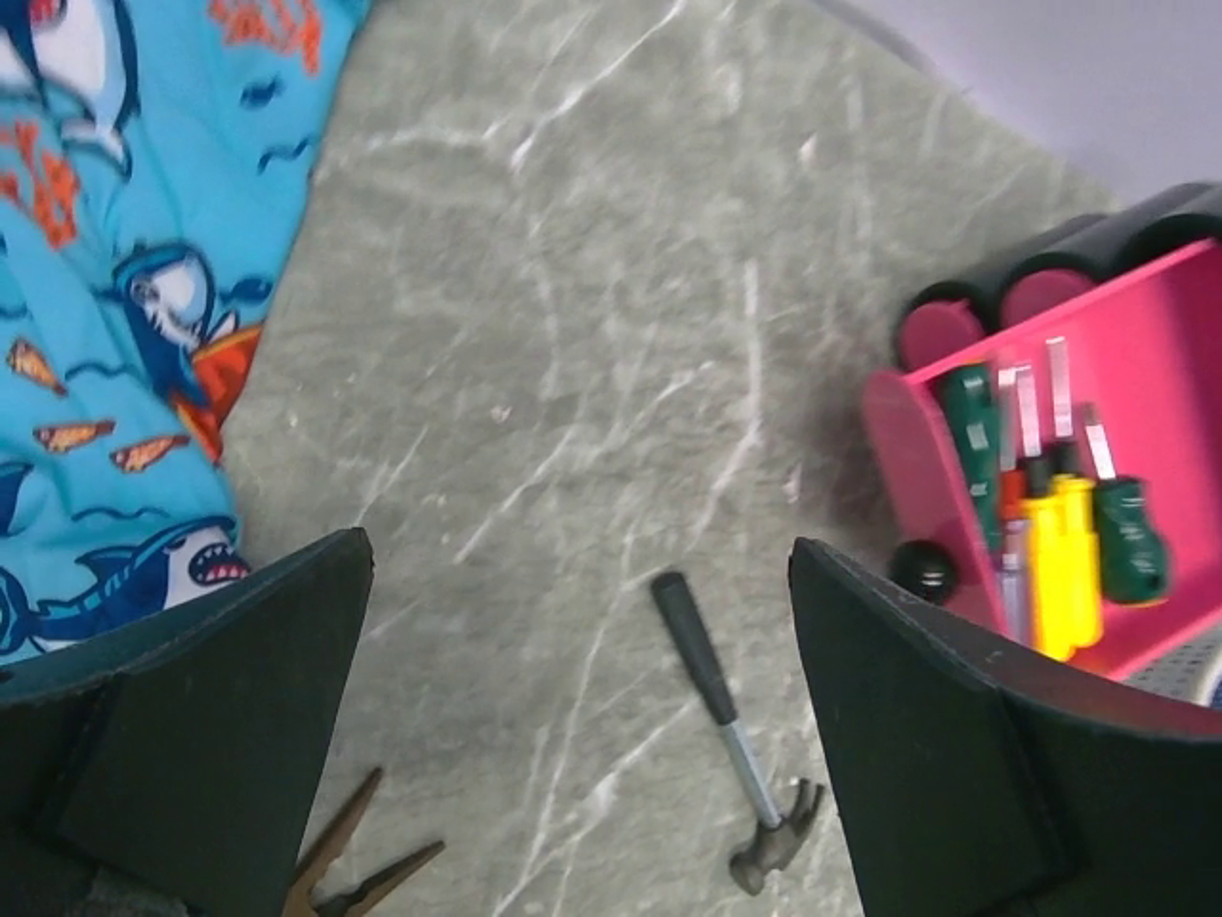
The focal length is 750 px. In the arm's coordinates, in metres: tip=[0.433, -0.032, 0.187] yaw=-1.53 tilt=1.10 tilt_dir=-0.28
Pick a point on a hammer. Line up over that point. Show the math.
Hammer: at (736, 736)
Spot straight below the gripper: (365, 552)
Gap right in the image ≈ 0.188 m
Gap up in the image ≈ -0.090 m
Image right, in the arm's axes = (cos(yaw), sin(yaw)) = (cos(-1.53), sin(-1.53)) = (0.041, -0.999)
Image up, in the arm's axes = (-sin(yaw), cos(yaw)) = (0.999, 0.041)
Move = gap right × image right + gap up × image up = 0.188 × (0.041, -0.999) + (-0.090) × (0.999, 0.041) = (-0.082, -0.192) m
New position = tip + move = (0.433, -0.032) + (-0.082, -0.192) = (0.351, -0.224) m
Distance to move = √((-0.082)² + (-0.192)²) = 0.209 m
Lined up to begin with (within 0.02 m)? 0.209 ≥ 0.02, so no
